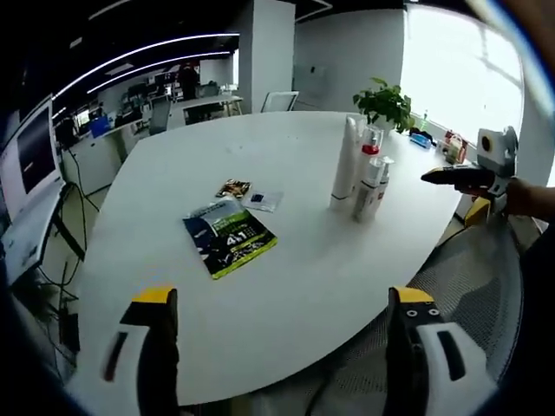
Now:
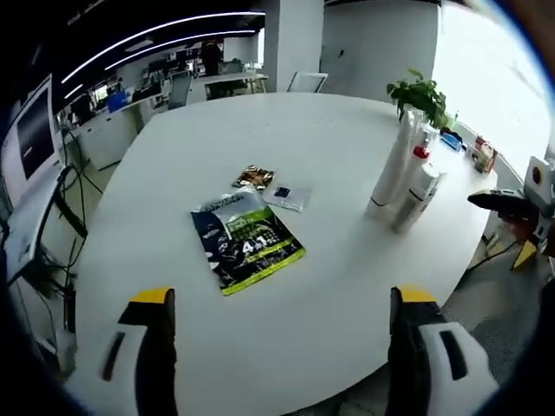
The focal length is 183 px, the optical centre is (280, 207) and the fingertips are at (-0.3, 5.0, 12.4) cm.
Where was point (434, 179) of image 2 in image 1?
[381, 169]
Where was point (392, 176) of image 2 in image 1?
[345, 172]
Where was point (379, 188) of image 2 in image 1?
[336, 184]
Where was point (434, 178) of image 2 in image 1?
[380, 168]
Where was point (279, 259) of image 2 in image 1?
[257, 247]
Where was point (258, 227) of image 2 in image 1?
[239, 225]
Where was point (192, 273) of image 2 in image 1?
[187, 266]
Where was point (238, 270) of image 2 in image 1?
[224, 259]
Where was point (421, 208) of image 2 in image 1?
[378, 196]
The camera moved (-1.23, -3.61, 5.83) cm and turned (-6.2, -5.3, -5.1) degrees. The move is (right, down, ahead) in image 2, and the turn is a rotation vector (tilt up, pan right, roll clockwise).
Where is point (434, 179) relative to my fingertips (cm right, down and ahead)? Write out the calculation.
In image 1: (381, 169)
Lens distortion: too large to triangulate
Estimated depth ~ 17.7 cm
Right of the camera ~ 20.5 cm
Down from the camera ~ -3.7 cm
Offset = (right, down, depth) - fingertips = (20.5, -3.7, 17.7) - (-0.3, 5.0, 12.4) = (20.8, -8.7, 5.3) cm
Would closing now pinch that exact spot? no
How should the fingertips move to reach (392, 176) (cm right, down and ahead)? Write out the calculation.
In image 1: (345, 172)
Lens distortion: too large to triangulate
Estimated depth ~ 21.7 cm
Right of the camera ~ 15.4 cm
Down from the camera ~ -4.4 cm
Offset = (right, down, depth) - fingertips = (15.4, -4.4, 21.7) - (-0.3, 5.0, 12.4) = (15.7, -9.4, 9.3) cm
Would closing now pinch that exact spot? no
